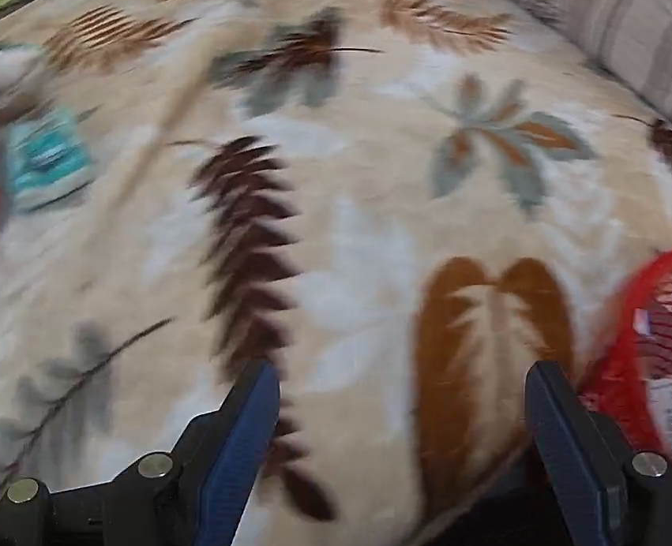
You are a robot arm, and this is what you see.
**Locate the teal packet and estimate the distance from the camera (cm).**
<47, 163>, 26.5 cm

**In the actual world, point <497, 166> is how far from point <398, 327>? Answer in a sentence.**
distance from point <497, 166> to point <398, 327> is roughly 14.9 cm

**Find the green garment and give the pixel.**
There isn't a green garment in this view.

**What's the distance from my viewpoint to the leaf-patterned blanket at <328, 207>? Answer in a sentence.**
The depth at the leaf-patterned blanket at <328, 207> is 27.6 cm.

